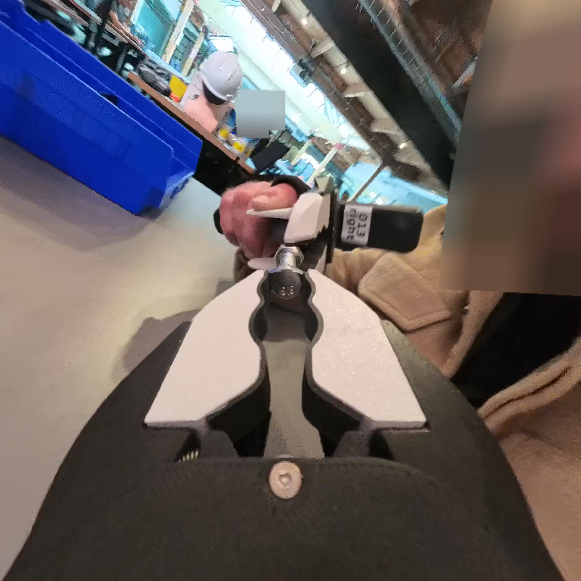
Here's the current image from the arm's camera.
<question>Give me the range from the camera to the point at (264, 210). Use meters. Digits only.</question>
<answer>0.193</answer>
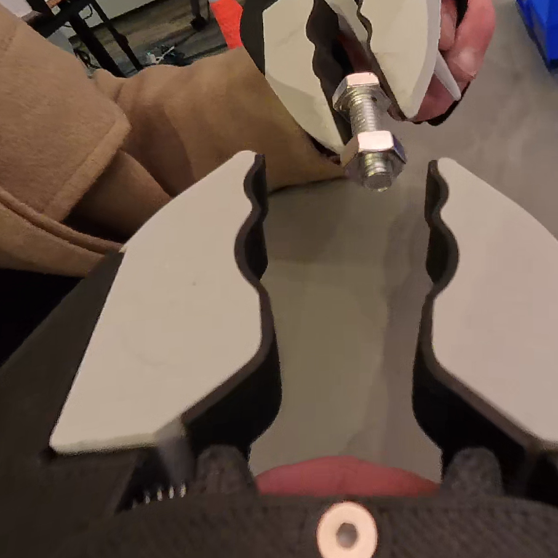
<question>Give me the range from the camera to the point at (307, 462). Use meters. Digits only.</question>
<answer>0.235</answer>
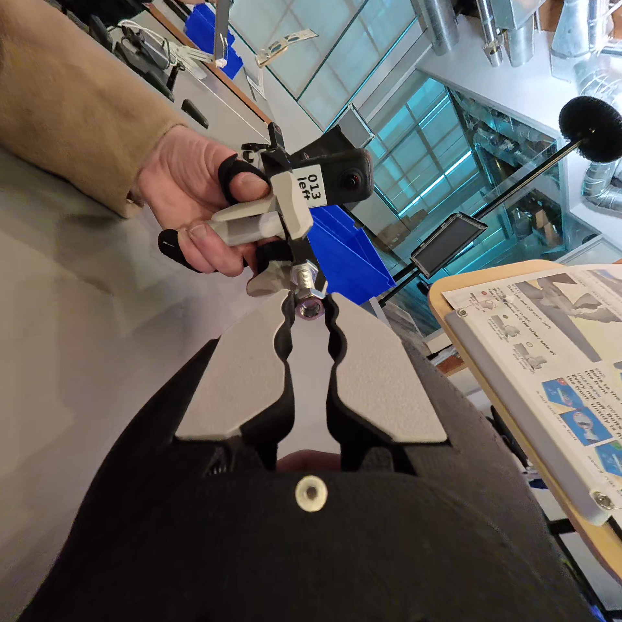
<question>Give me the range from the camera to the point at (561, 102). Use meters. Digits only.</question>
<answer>2.587</answer>
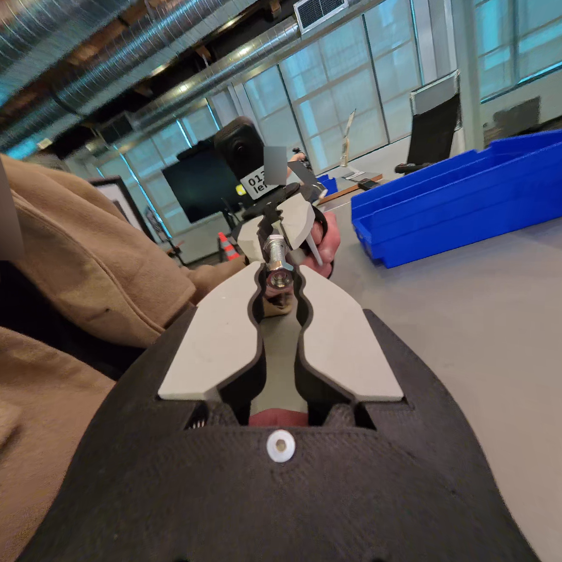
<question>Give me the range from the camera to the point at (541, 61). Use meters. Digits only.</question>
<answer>3.767</answer>
